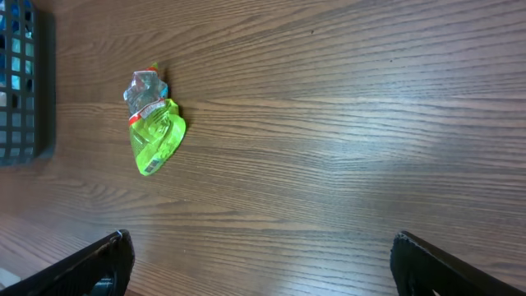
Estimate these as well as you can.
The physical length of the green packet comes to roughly 148 mm.
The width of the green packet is 78 mm.
